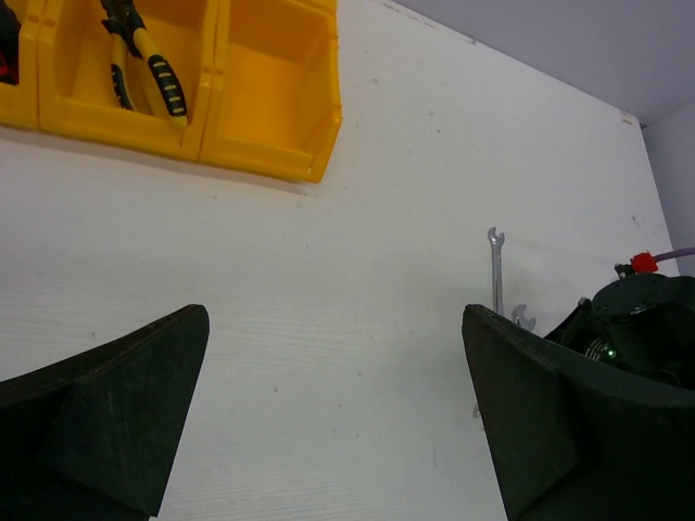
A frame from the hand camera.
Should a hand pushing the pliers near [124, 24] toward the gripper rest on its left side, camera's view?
Yes.

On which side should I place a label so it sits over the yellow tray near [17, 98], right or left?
Left.

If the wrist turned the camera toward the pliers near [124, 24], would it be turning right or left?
Left.

